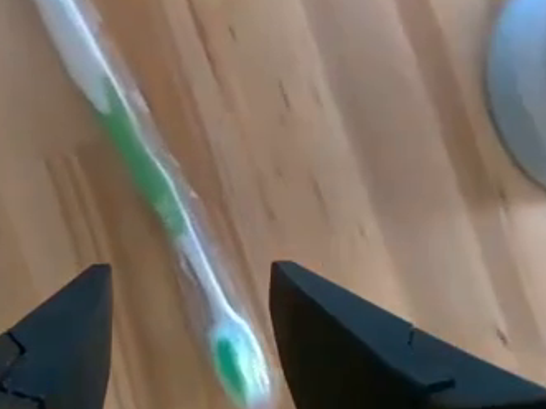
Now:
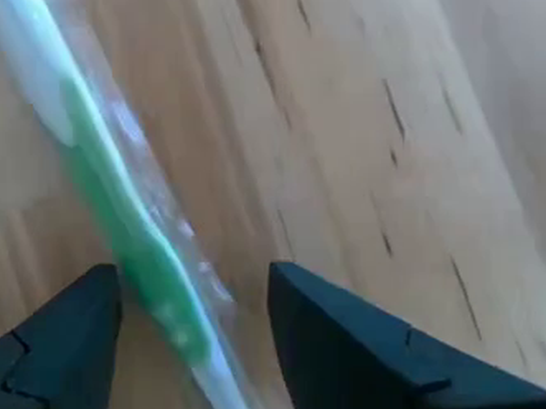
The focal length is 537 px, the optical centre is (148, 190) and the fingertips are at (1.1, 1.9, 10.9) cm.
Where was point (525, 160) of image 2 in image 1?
[351, 130]
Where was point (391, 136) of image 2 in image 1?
[281, 108]
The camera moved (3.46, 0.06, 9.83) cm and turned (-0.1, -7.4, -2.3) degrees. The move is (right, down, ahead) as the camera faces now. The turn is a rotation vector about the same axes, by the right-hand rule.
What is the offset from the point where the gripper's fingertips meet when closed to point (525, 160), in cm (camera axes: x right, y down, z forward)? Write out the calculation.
In image 1: (351, 130)
Lens distortion: small
Without the rotation = (351, 130) rotated by (0.1, 7.4, 2.3) degrees = (437, 136)
Shift in x = 437 - 525 = -88 px
Pixels from centre = 437 - 148 = 289 px
Depth = (focal length · move right - pixels from centre · move ahead) / shift = (537 · 3.46 - 289 · 9.83) / (-88) = (1858.02 - 2840.87) / (-88) = -982.85 / (-88) = 11.2 cm
Right of the camera = (x - centre x) · depth / focal length = (525 - 148) · 11.2 / 537 = 7.9 cm
Down from the camera = (y - centre y) · depth / focal length = (160 - 190) · 11.2 / 537 = -0.6 cm
From the fingertips = (right, down, depth) - fingertips = (7.9, -0.6, 11.2) - (1.1, 1.9, 10.9) = (6.8, -2.5, 0.3) cm
Would closing now pinch that exact spot? no
